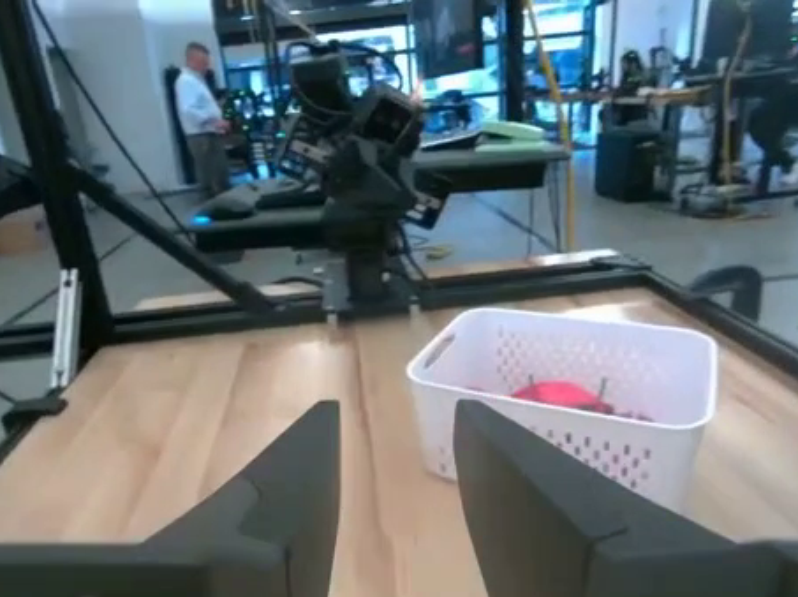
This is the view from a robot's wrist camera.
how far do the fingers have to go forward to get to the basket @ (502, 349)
14.7in.
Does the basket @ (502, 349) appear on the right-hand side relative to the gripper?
Yes.
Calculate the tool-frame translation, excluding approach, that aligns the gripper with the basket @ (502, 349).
4.9in right; 5.8in down.
